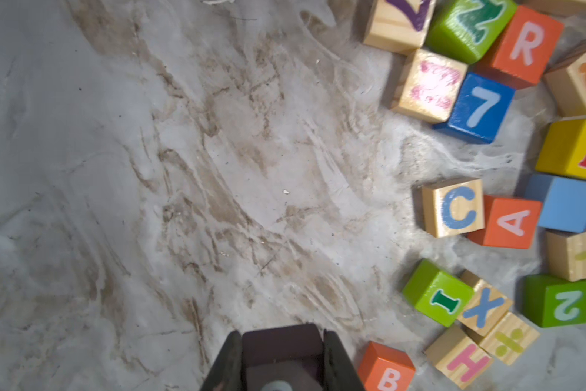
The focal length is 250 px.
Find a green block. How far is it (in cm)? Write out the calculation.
Location: (440, 295)
Edge pixels: (424, 313), (449, 274)
Size in pixels = √((449 - 424)² + (313 - 274)²) = 46 px
Actual size ≈ 2.8 cm
Depth = focal length · actual size / size in pixels = 250 · 2.8 / 46 = 15.2 cm
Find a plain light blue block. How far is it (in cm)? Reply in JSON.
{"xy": [568, 196], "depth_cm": 15.0}
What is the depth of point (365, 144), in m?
0.158
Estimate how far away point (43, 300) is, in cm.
17.9
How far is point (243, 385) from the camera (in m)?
0.085
